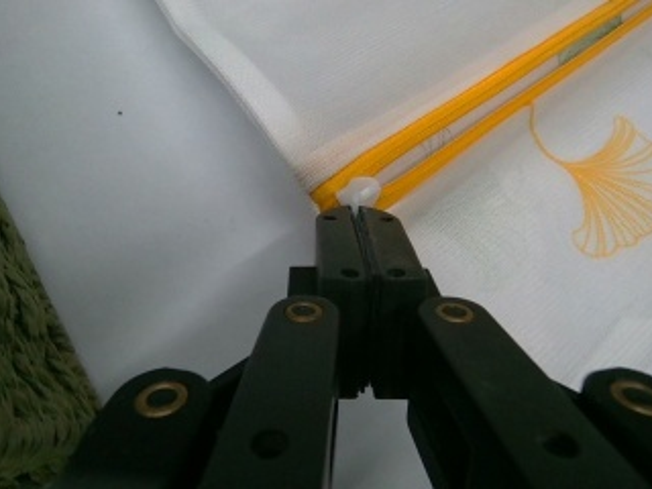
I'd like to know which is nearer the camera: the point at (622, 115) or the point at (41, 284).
point at (41, 284)
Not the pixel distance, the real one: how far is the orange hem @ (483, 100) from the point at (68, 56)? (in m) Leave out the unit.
0.135
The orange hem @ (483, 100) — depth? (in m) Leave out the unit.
0.145
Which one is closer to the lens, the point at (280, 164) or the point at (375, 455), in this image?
point at (375, 455)
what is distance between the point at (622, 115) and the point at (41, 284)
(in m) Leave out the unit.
0.186
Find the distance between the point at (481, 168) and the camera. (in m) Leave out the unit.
0.138
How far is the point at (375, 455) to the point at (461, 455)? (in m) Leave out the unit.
0.051
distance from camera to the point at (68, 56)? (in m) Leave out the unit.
0.140
